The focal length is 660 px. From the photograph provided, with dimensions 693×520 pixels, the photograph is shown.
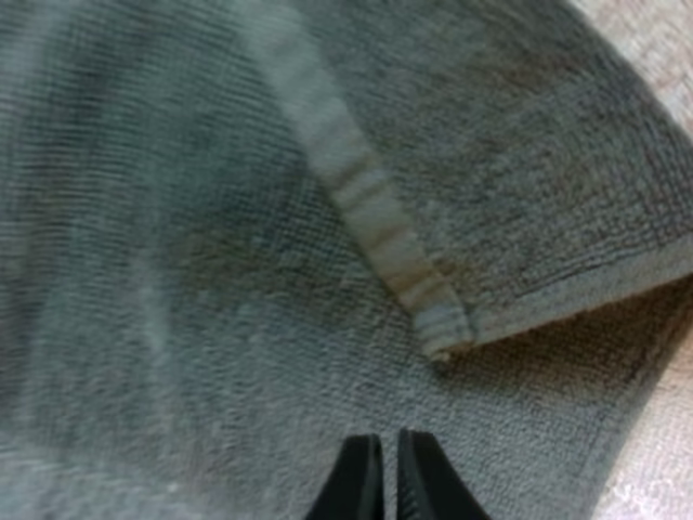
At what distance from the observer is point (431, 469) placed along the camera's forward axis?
7.9cm

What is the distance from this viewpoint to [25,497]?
0.206 m

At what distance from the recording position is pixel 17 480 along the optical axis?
0.204 meters

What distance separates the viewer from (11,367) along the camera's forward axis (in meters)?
0.191

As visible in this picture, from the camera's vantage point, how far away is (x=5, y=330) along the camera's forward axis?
0.188 metres
